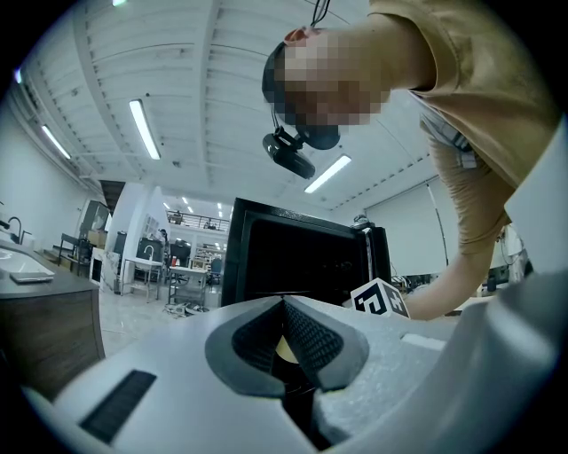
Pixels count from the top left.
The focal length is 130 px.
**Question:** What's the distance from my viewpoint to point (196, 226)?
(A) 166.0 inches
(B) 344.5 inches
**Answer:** A

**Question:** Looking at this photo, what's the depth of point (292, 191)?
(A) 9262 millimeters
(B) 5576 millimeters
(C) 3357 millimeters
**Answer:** C

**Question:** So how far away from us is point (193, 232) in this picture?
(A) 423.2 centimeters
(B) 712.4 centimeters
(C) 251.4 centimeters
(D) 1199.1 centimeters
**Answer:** A

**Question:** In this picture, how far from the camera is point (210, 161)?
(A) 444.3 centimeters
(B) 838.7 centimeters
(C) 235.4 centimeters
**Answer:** C

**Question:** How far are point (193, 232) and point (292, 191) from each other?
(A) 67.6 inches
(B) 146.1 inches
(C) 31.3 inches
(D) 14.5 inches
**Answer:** B

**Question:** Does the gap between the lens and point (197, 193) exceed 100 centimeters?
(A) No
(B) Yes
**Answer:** B

